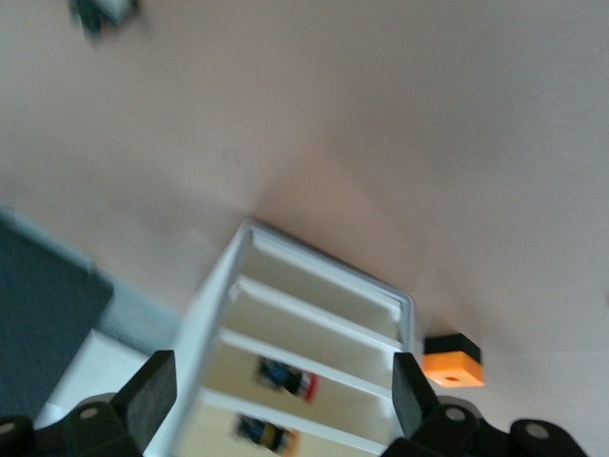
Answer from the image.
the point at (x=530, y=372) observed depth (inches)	27.2
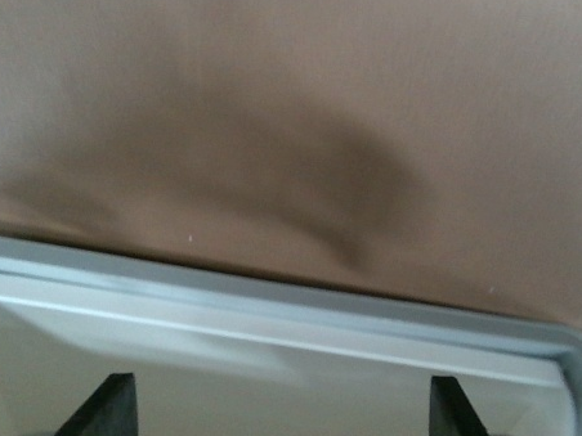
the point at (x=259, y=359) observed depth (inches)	7.9
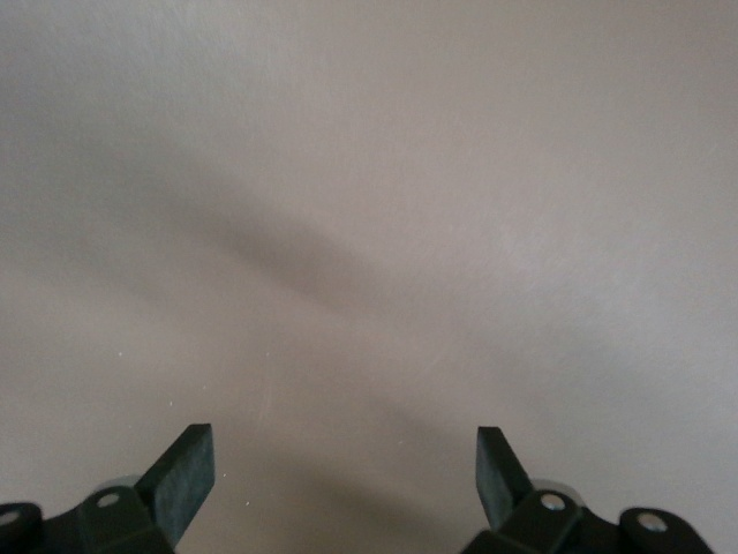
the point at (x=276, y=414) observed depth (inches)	10.8
